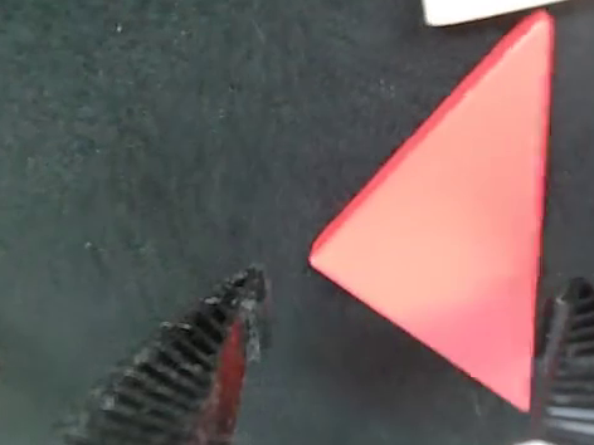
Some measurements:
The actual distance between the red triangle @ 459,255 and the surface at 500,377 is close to 3.9cm.
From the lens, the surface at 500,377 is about 14.6cm away.
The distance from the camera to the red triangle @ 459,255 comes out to 13.1cm.
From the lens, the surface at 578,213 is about 12.7cm away.
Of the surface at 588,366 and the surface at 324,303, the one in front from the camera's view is the surface at 588,366.
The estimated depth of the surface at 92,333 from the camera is 16.2cm.
